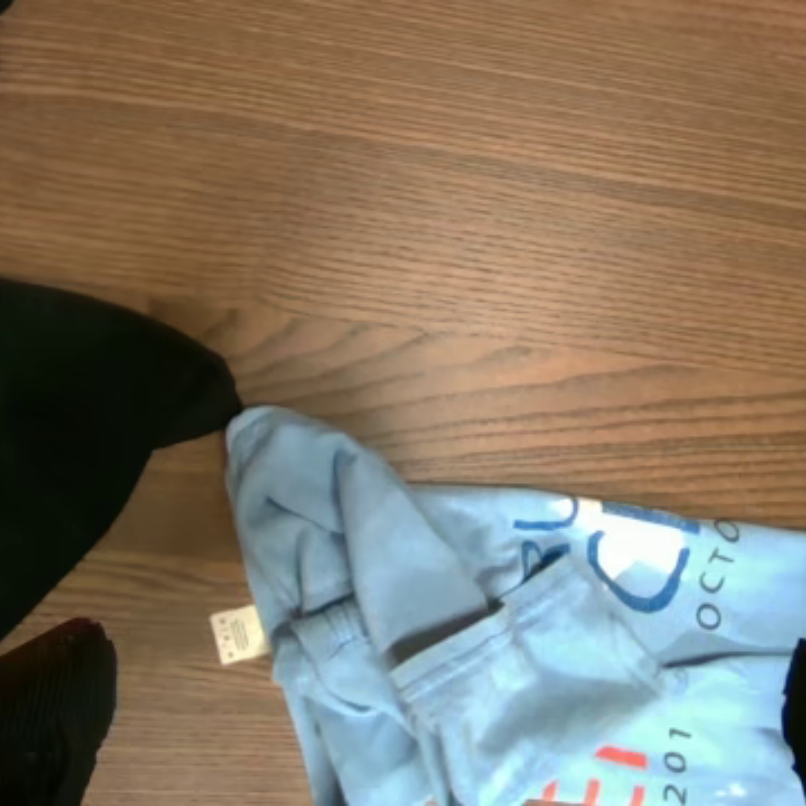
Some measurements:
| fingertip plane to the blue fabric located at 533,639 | 7.8 inches |
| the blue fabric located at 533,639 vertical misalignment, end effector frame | down 7.3 inches |
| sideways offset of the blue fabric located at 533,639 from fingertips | right 1.5 inches |
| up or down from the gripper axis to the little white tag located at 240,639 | down |
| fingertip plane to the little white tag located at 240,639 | 8.0 inches |
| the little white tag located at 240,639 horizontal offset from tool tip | left 4.2 inches |
